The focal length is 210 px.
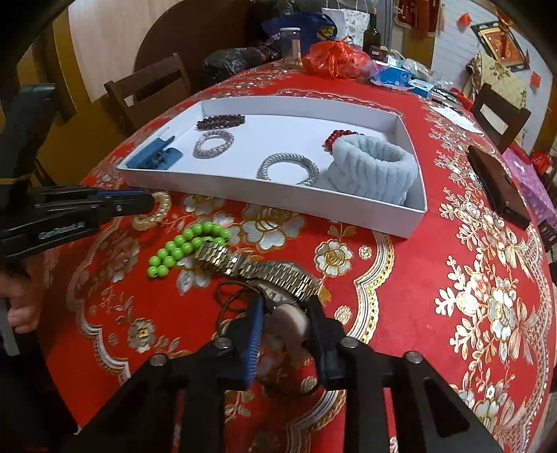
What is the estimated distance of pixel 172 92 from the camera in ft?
2.17

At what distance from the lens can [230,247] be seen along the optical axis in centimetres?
16.5

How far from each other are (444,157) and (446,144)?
0.07 meters

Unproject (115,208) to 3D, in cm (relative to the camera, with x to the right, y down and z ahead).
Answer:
(-12.7, -3.0, 12.8)

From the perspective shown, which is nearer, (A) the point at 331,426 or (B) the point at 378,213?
(A) the point at 331,426

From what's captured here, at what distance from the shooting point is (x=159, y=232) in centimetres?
18.0

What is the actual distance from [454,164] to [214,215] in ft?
1.10

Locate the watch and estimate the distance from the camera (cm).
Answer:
[258, 270], 13.9 cm

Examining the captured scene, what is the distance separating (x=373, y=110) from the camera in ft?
0.80

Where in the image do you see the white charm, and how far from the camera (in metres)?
(287, 322), 0.104 metres

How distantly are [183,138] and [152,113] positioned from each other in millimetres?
629

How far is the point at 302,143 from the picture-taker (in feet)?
0.78

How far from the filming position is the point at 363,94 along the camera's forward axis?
38.1cm

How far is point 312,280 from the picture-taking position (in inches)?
5.22

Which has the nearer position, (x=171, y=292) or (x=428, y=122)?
(x=171, y=292)

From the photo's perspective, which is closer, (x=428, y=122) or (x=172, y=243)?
(x=172, y=243)

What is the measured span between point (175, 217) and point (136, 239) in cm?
4.6

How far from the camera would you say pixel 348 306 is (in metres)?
0.13

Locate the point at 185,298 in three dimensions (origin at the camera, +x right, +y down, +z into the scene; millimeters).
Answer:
(-69, 37, 143)
